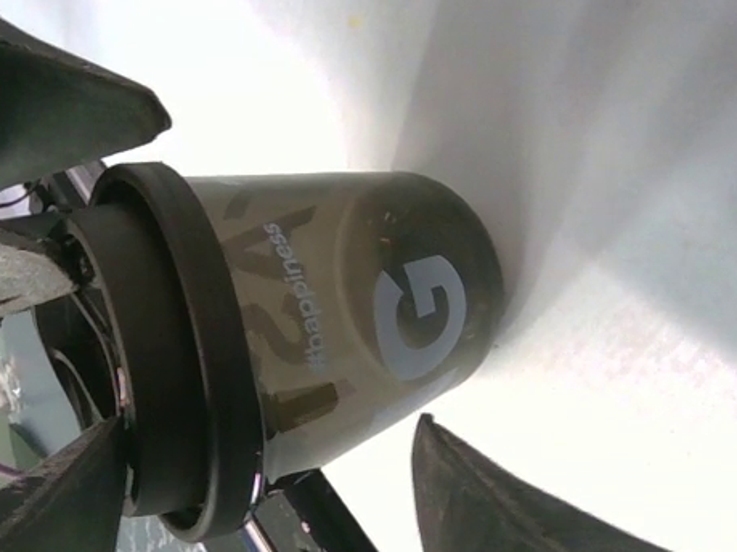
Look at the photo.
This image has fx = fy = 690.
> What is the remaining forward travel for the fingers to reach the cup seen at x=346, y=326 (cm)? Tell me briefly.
About 1.6 cm.
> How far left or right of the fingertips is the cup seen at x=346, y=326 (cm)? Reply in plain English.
1.6 cm right to line up with the cup seen at x=346, y=326.
